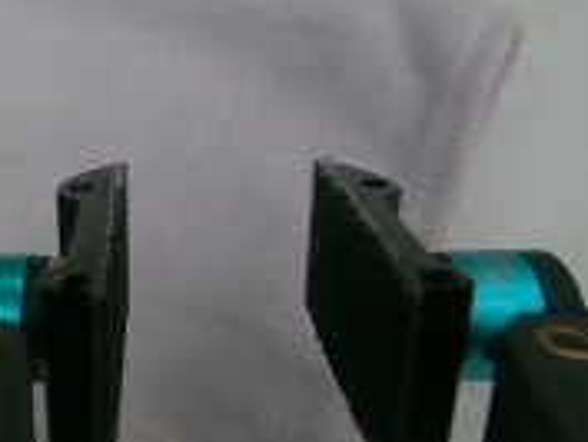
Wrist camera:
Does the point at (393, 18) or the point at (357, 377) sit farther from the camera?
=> point at (393, 18)
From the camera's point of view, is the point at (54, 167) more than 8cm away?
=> yes
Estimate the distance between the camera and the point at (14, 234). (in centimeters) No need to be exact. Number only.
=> 14
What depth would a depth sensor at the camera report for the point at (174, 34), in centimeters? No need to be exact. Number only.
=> 17
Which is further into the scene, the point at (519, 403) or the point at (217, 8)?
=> point at (217, 8)
